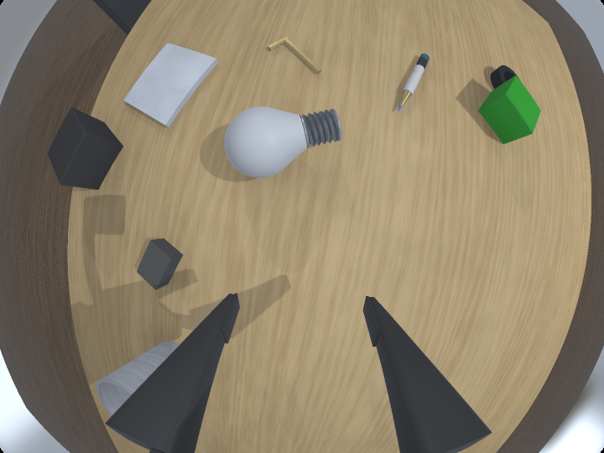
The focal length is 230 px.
**Question:** which of the bulb near 275,138 and the pen near 413,79 does the camera see from farther away
**Answer:** the pen

**Question:** which of the tile near 169,82 and the cube near 83,151 does the camera see from farther away
**Answer:** the tile

**Question:** From the camera, how far is the block near 158,262?
**Answer:** 17.0 centimeters

